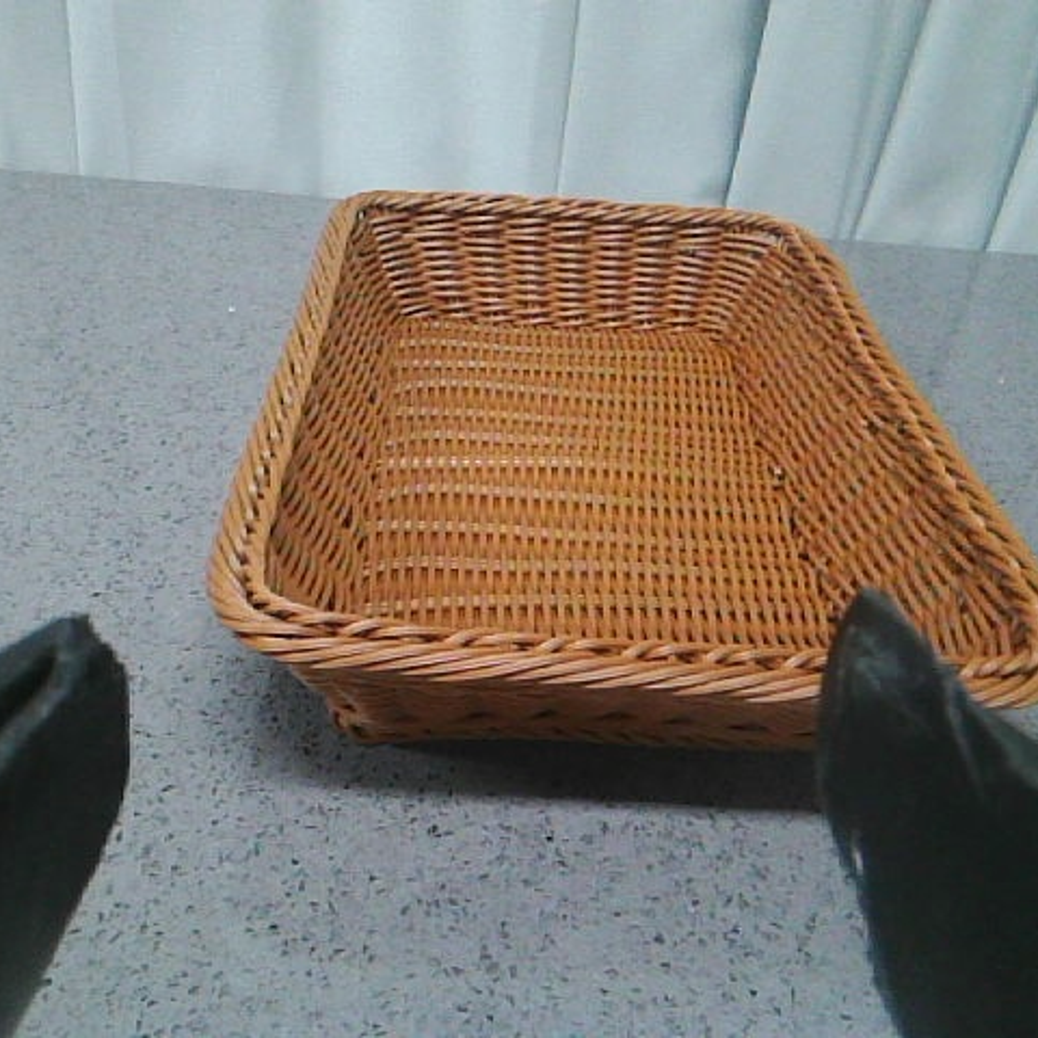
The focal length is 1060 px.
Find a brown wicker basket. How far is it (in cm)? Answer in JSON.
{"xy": [578, 470], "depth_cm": 44.4}
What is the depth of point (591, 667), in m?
0.269
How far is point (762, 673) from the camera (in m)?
0.272
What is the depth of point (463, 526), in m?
0.403
